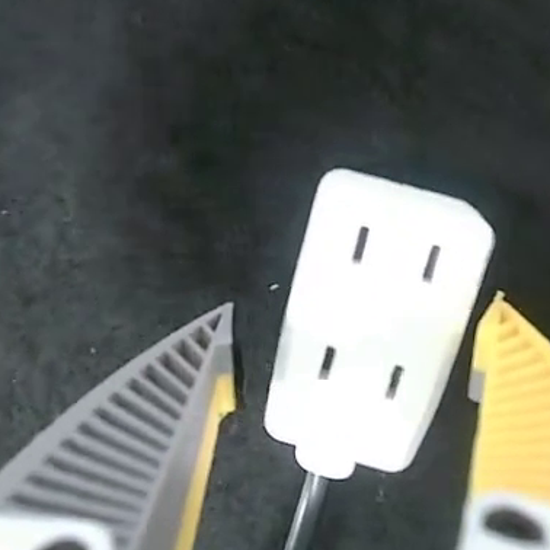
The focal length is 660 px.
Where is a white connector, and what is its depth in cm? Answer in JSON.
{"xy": [395, 253], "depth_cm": 11.1}
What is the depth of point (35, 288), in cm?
14.5
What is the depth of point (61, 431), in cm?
9.1
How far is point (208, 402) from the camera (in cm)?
10.6
